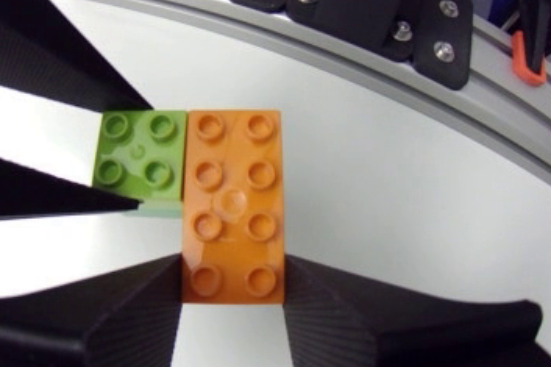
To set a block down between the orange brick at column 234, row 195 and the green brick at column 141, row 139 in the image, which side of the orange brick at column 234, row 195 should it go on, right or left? left
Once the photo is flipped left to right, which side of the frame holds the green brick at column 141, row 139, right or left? right
